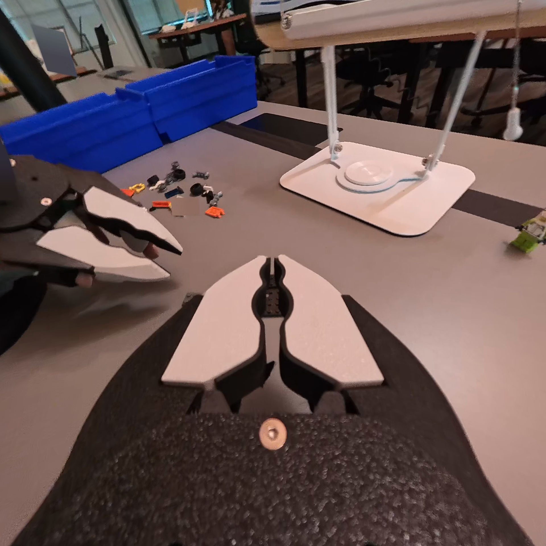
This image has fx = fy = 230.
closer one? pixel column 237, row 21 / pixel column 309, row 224 pixel column 309, row 224
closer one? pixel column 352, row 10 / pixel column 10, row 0 pixel column 352, row 10
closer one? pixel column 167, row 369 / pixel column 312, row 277 pixel column 167, row 369
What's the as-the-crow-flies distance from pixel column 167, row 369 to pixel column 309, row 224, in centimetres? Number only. 25.4
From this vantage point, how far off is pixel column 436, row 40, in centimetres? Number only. 105.2
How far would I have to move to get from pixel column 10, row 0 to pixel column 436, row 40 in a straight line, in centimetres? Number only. 660.4
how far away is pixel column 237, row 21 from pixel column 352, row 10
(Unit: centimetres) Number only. 374.9
